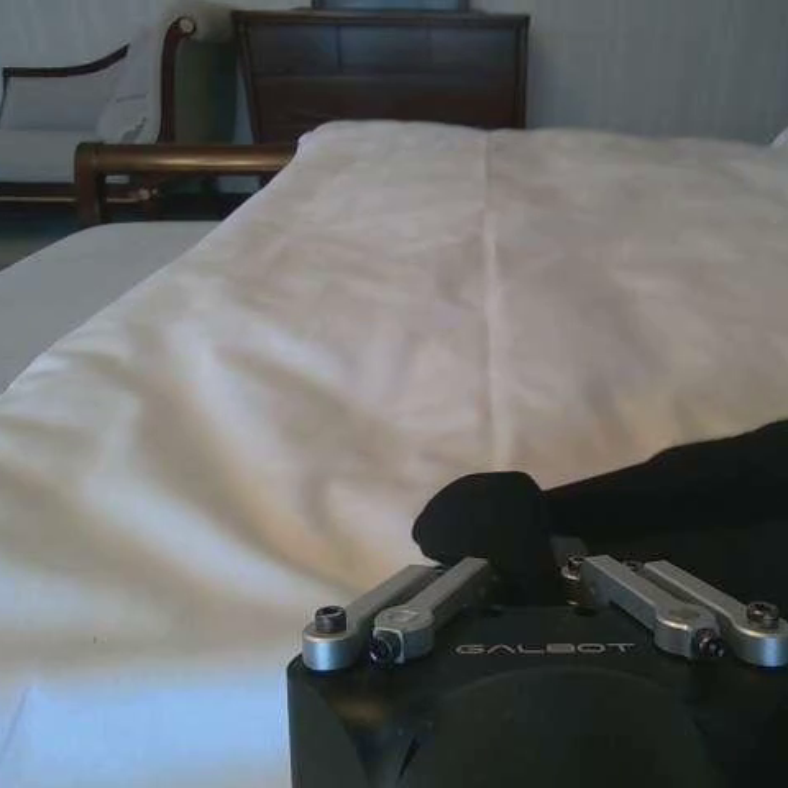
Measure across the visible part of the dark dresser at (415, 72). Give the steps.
True size ≈ 112.4 cm
Edges: (245, 77), (525, 69)
Size in pixels = √((525 − 245)² + (77 − 69)²) = 280 px
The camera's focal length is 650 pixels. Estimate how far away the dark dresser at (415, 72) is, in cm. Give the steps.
Depth = focal length × true size ÷ size in pixels = 650 × 112.4 ÷ 280 = 260.9 cm
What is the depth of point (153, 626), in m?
0.194
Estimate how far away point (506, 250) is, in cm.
54.1
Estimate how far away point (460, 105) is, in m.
2.643
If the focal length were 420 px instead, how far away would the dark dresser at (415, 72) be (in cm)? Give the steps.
Depth = focal length × true size ÷ size in pixels = 420 × 112.4 ÷ 280 = 168.6 cm
